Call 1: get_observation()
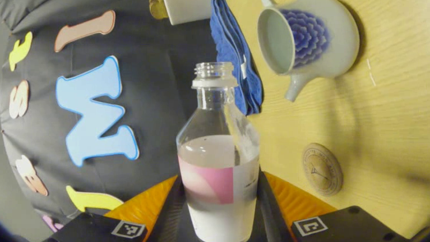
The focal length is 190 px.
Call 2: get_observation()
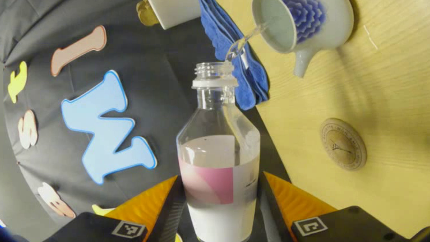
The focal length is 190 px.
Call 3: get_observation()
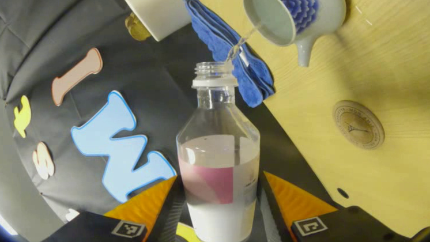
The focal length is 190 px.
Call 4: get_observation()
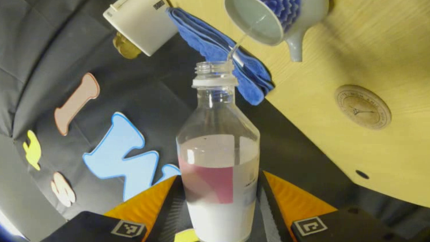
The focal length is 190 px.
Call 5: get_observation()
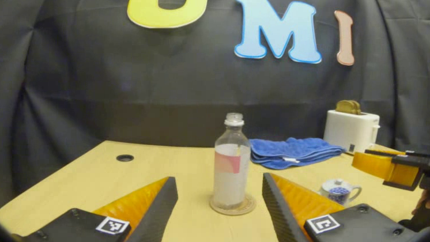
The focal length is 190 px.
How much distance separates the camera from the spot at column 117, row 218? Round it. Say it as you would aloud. Three inches
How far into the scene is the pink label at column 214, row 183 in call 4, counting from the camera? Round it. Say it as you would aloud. Four inches
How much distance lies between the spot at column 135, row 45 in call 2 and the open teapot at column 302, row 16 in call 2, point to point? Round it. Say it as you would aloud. Twenty-two inches
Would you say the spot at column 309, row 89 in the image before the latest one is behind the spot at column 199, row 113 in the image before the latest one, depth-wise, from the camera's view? Yes
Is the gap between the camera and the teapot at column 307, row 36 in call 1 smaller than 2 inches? No
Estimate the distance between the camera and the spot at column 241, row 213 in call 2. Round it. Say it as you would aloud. Five inches
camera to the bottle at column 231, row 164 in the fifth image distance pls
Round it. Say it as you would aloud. Twelve inches
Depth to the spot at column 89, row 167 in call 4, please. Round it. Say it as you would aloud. Twenty-two inches
